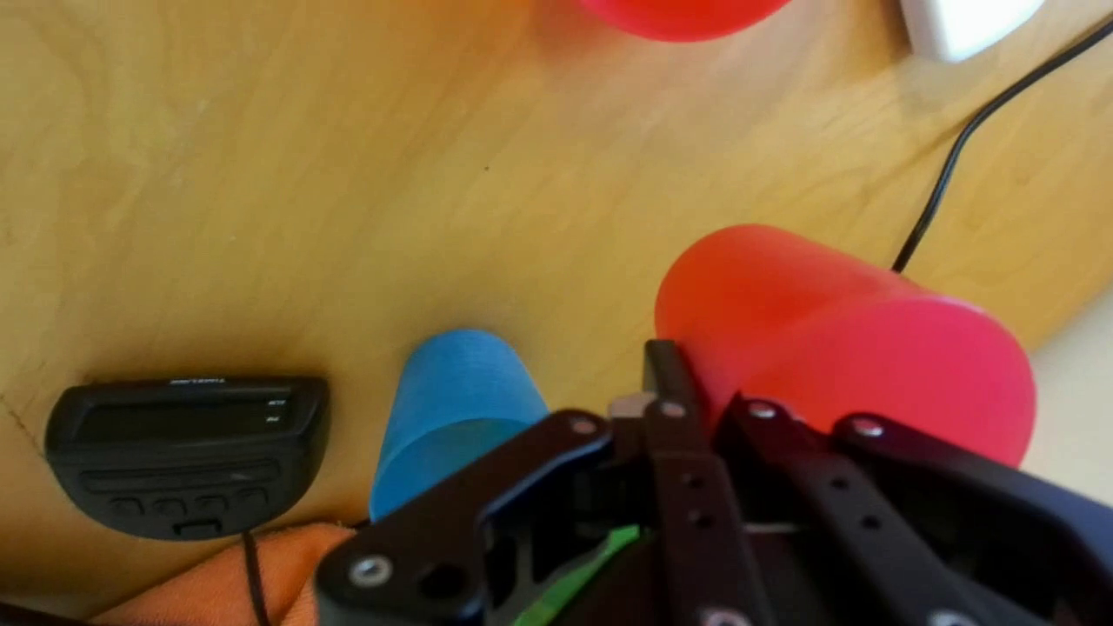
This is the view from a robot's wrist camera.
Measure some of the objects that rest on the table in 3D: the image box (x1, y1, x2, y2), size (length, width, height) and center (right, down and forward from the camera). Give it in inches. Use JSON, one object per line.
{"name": "black digital timer", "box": [45, 377, 329, 540], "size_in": [4.0, 2.3, 1.6], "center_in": [-5.9, 2.3, 10.8]}

